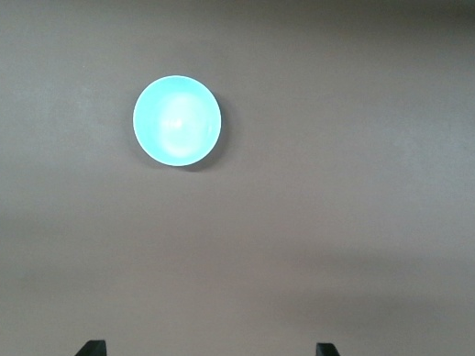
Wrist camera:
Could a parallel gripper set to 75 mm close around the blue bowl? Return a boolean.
False
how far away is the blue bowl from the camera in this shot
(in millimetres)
Roughly 516 mm
